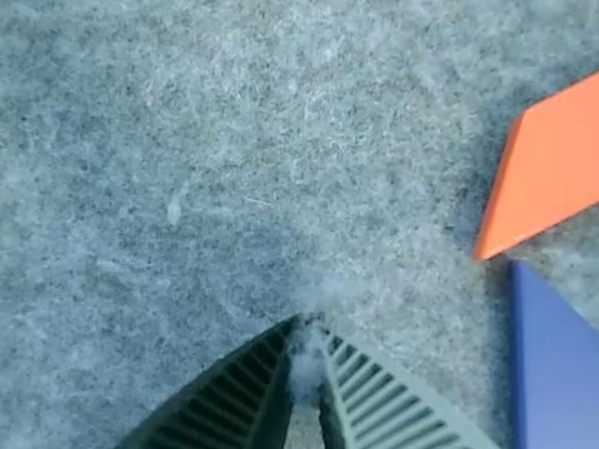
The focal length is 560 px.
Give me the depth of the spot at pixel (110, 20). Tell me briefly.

About 14.5cm from the camera.

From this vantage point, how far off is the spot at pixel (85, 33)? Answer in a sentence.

The depth is 14.5cm.

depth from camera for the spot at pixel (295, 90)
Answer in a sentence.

The camera is 13.8cm from the spot at pixel (295, 90).

